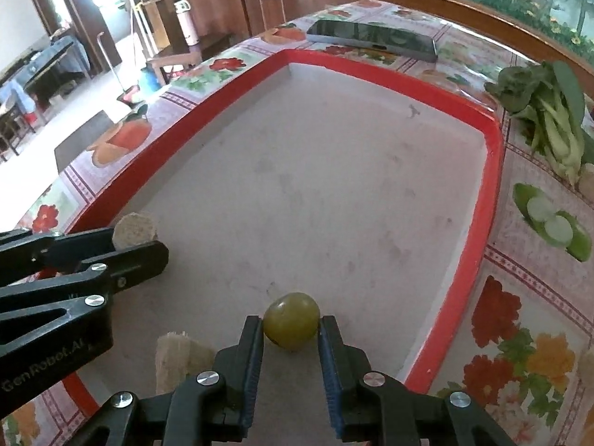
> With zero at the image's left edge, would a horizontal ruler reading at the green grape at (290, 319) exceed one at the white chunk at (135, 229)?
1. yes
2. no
1
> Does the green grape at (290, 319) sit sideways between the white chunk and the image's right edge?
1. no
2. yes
2
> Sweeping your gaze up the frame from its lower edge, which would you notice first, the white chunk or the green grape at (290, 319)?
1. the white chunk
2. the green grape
2
